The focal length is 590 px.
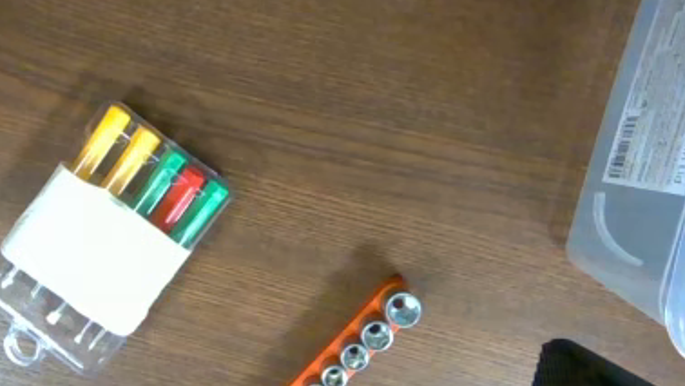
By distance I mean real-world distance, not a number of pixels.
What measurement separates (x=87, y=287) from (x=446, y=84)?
186mm

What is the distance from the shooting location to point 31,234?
0.792ft

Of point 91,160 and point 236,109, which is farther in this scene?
point 236,109

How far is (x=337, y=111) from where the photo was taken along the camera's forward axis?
275 millimetres

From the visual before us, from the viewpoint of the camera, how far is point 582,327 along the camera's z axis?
0.296 meters

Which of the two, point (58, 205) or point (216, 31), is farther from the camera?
point (216, 31)

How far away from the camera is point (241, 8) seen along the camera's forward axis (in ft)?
0.875

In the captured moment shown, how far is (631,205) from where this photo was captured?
0.242 meters

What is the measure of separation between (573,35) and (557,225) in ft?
0.286

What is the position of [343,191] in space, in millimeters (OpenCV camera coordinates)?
(-1, -1, 280)

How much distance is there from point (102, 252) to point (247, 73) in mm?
104

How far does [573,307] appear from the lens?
294 mm

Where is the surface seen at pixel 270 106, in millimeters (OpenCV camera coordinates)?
(-34, -41, 273)

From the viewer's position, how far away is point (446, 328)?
29.1 cm

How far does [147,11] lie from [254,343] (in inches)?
6.54

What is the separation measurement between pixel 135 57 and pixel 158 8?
25 millimetres

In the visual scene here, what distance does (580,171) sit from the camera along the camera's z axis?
287mm

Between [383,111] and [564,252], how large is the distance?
0.351 ft

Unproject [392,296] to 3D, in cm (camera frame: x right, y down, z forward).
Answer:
(2.1, 4.6, 27.1)

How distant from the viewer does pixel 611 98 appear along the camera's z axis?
0.283 metres
